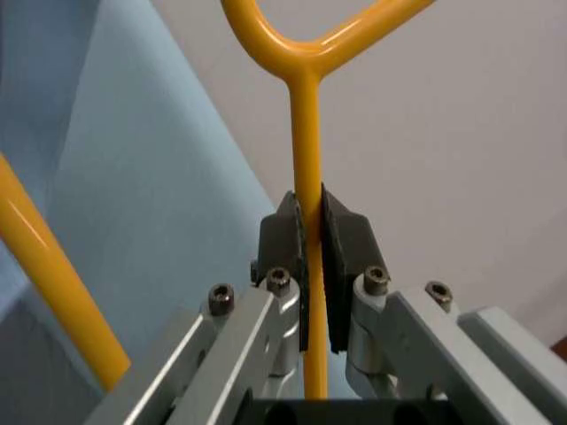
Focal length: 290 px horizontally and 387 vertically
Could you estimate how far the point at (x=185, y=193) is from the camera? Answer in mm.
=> ~459 millimetres
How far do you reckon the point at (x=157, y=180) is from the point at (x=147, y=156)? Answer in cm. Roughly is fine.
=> ~3 centimetres
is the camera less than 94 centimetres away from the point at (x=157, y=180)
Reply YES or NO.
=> YES
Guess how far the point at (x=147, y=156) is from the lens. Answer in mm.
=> ~453 millimetres
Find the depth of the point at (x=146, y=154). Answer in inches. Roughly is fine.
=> ~18 inches
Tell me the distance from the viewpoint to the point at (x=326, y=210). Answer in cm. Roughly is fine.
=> ~11 centimetres
